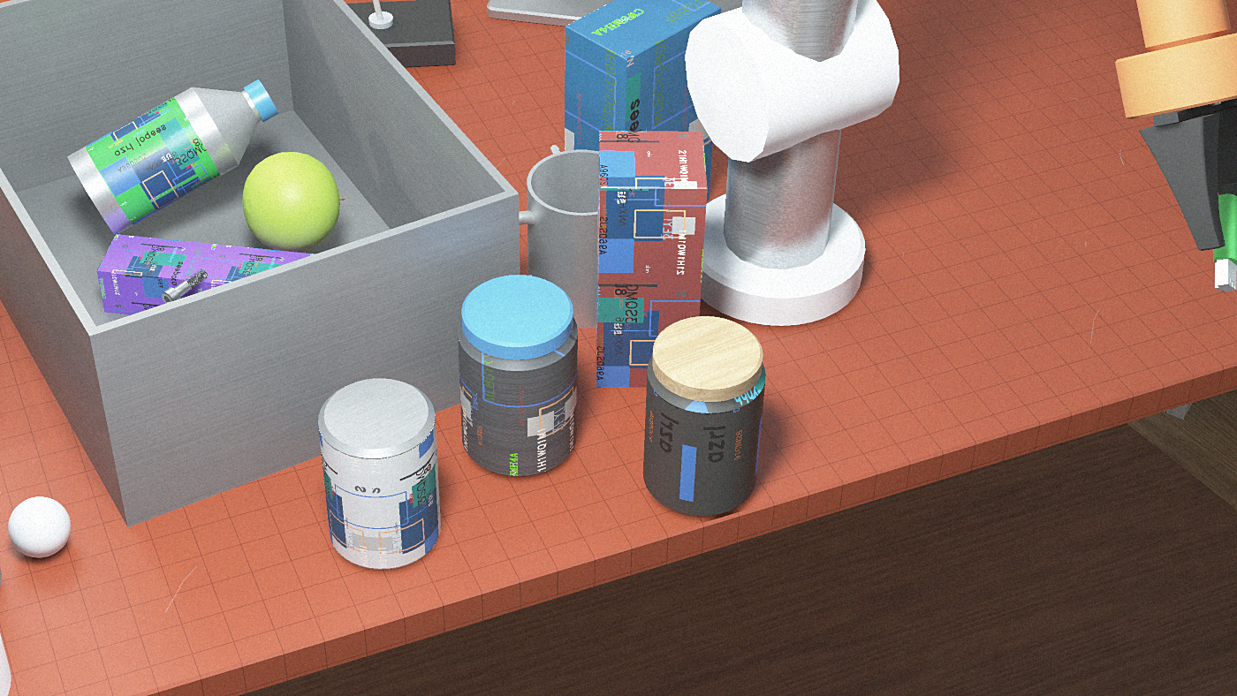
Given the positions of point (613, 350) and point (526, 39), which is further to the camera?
point (526, 39)

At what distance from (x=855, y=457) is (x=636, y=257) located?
21.0 cm

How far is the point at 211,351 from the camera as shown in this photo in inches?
51.32

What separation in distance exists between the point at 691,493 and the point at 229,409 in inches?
12.29

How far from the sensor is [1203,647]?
241.7 cm

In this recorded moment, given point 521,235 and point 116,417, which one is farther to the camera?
point 521,235

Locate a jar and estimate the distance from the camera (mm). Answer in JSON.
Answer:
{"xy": [703, 415], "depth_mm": 1307}

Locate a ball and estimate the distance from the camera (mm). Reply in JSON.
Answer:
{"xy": [39, 526], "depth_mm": 1309}

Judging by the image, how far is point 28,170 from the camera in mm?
1621

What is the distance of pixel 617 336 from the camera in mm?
1438

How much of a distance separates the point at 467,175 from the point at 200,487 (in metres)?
0.28

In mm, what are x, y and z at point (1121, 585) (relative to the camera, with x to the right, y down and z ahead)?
(619, 292, 2490)

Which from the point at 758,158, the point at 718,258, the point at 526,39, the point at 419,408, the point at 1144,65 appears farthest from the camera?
the point at 526,39

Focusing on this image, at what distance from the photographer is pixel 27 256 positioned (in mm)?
1351

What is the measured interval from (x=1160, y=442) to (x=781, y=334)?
130.7 cm

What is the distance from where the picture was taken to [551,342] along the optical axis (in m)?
1.33

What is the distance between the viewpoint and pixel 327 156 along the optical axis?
1.67 meters

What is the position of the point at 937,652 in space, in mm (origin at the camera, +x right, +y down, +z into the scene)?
(379, 362, 2403)

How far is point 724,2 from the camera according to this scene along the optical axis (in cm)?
185.0
